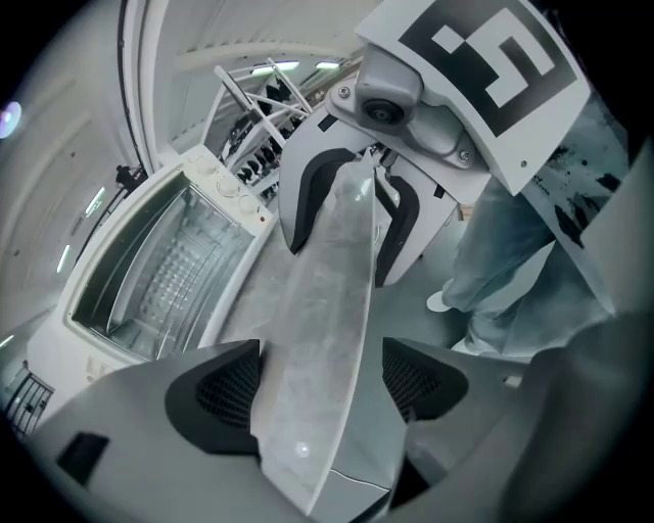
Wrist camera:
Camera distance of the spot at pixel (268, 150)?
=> 176.3 centimetres
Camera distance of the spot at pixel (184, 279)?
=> 36.2 centimetres
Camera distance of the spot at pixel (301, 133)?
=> 9.6 centimetres
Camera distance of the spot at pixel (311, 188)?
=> 11.3 centimetres
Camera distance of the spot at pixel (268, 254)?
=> 32.5 centimetres
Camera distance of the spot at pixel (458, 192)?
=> 8.3 centimetres
